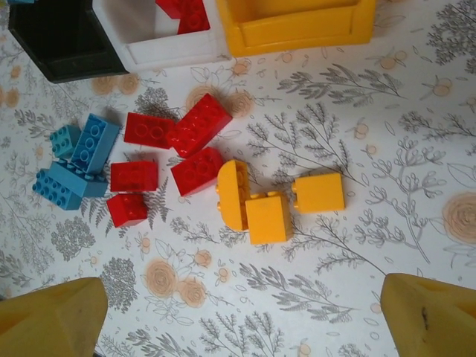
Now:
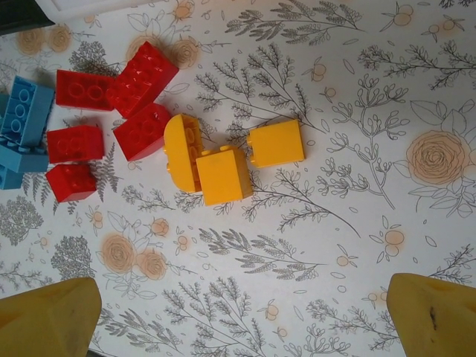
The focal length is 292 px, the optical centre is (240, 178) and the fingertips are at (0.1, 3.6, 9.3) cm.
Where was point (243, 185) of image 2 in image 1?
[286, 228]
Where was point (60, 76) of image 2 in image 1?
[130, 117]
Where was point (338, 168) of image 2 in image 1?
[375, 219]
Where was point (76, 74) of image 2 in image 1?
[143, 116]
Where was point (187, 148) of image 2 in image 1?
[237, 190]
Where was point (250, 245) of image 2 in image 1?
[287, 284]
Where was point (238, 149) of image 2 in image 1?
[282, 194]
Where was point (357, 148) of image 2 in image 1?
[394, 202]
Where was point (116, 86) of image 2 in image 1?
[177, 130]
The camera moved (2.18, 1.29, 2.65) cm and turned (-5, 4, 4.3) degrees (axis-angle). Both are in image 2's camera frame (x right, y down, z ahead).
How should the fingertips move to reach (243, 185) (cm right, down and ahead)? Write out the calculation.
Same point in image 1: (286, 228)
Lens distortion: small
Corrected for the turn = (286, 228) rotated by (5, -4, -4.3) degrees = (268, 199)
Disparity in x = 268 − 243 = 25 px
Pixels from centre = 268 − 240 = 28 px
Depth = (focal length × move right − pixels from centre × move ahead) ÷ disparity = (292 × 2.18 − 28 × 2.65) ÷ 25 = (636.56 − 74.2) ÷ 25 = 562.36 ÷ 25 = 22.5 cm
Right of the camera = (x − centre x) × depth ÷ focal length = (243 − 240) × 22.5 ÷ 292 = 0.2 cm
Down from the camera = (y − centre y) × depth ÷ focal length = (185 − 178) × 22.5 ÷ 292 = 0.5 cm
Offset = (right, down, depth) − fingertips = (0.2, 0.5, 22.5) − (0.1, 3.6, 9.3) = (0.1, -3.1, 13.2) cm
Between the fingers? no
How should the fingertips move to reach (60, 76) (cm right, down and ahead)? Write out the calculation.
Same point in image 1: (130, 117)
Lens distortion: small
Corrected for the turn = (130, 117) rotated by (5, -4, -4.3) degrees = (98, 97)
Disparity in x = 98 − 60 = 38 px
Pixels from centre = 98 − 240 = -142 px
Depth = (focal length × move right − pixels from centre × move ahead) ÷ disparity = (292 × 2.18 − (-142) × 2.65) ÷ 38 = (636.56 − (-376.3)) ÷ 38 = 1012.86 ÷ 38 = 26.7 cm
Right of the camera ≈ -16.7 cm
Down from the camera ≈ -9.4 cm
Offset = (right, down, depth) − fingertips = (-16.7, -9.4, 26.7) − (0.1, 3.6, 9.3) = (-16.8, -13.0, 17.4) cm
Between the fingers? no
